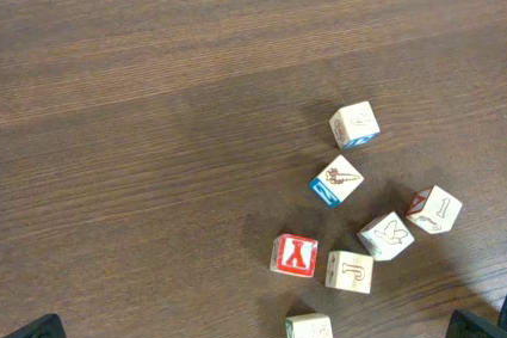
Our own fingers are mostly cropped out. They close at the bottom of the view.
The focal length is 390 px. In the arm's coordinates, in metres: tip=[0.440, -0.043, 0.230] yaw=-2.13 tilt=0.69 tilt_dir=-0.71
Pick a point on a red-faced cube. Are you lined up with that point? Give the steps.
Red-faced cube: pixel (294, 257)
Where the gripper would land if lowered straight down: (223, 300)
Error right in the image: about 0.054 m
Error up in the image: about 0.034 m
Image right, in the arm's axes = (cos(yaw), sin(yaw)) = (cos(-2.13), sin(-2.13)) = (-0.531, -0.848)
Image up, in the arm's axes = (-sin(yaw), cos(yaw)) = (0.848, -0.531)
Move = error right * image right + error up * image up = 0.054 * (-0.531, -0.848) + 0.034 * (0.848, -0.531) = (0.000, -0.064) m
Goal = tip + move = (0.440, -0.043) + (0.000, -0.064) = (0.440, -0.107) m
Length of the move = sqrt(0.000^2 + (-0.064)^2) = 0.064 m
Lined up (within 0.02 m)? 0.064 >= 0.02, so no
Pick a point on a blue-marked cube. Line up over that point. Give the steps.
Blue-marked cube: pixel (338, 179)
Where the gripper would land if lowered straight down: (223, 300)
Error right in the image: about 0.094 m
Error up in the image: about 0.101 m
Image right, in the arm's axes = (cos(yaw), sin(yaw)) = (cos(-2.13), sin(-2.13)) = (-0.531, -0.848)
Image up, in the arm's axes = (-sin(yaw), cos(yaw)) = (0.848, -0.531)
Move = error right * image right + error up * image up = 0.094 * (-0.531, -0.848) + 0.101 * (0.848, -0.531) = (0.036, -0.133) m
Goal = tip + move = (0.440, -0.043) + (0.036, -0.133) = (0.476, -0.176) m
Length of the move = sqrt(0.036^2 + (-0.133)^2) = 0.138 m
Lined up already (within 0.02 m)? 0.138 >= 0.02, so no
